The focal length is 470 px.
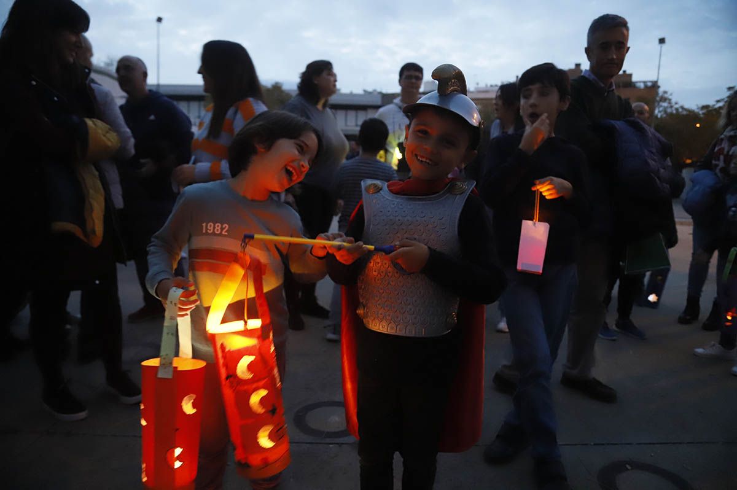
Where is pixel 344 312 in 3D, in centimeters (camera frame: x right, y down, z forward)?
(-9, 25, 173)

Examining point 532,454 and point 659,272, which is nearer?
point 532,454

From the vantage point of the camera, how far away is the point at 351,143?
2855 centimetres

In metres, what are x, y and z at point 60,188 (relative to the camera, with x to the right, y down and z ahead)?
(-1.48, -0.27, 2.25)

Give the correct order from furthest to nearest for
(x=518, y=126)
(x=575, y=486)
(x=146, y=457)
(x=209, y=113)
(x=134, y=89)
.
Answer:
(x=134, y=89) → (x=518, y=126) → (x=209, y=113) → (x=575, y=486) → (x=146, y=457)

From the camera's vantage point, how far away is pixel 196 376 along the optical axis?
1.27 meters

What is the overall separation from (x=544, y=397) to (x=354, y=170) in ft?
7.17

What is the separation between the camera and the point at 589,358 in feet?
9.44

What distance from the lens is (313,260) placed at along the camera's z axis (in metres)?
1.64

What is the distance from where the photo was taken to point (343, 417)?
256 centimetres

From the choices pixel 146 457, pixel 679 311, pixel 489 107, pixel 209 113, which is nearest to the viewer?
pixel 146 457

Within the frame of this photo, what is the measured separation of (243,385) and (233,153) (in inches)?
32.6

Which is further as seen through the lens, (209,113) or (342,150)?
(342,150)

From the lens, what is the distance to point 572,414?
268 cm

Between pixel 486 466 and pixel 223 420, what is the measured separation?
1.27 m

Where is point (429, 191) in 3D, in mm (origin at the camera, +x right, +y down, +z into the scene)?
(204, -179, 1559)

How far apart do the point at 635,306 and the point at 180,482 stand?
487 centimetres

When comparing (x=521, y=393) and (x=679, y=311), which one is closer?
(x=521, y=393)

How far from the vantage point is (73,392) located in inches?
108

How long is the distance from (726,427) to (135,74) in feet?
14.9

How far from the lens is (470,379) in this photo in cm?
169

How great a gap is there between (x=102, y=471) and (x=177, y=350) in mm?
828

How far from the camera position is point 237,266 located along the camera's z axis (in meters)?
1.41
